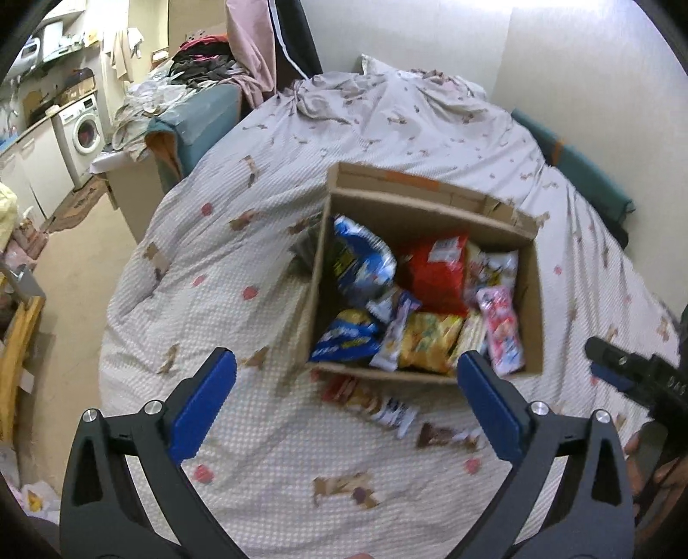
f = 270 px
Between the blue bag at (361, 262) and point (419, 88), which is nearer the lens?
The blue bag at (361, 262)

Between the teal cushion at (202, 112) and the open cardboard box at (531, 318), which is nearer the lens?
The open cardboard box

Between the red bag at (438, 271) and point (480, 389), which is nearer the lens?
Point (480, 389)

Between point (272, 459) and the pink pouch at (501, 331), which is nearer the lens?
Point (272, 459)

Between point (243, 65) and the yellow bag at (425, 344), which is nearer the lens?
The yellow bag at (425, 344)

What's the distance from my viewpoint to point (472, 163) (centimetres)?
Approximately 67.5 centimetres

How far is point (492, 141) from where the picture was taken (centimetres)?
Approximately 85.5 centimetres

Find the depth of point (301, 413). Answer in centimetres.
Approximately 25.7 centimetres

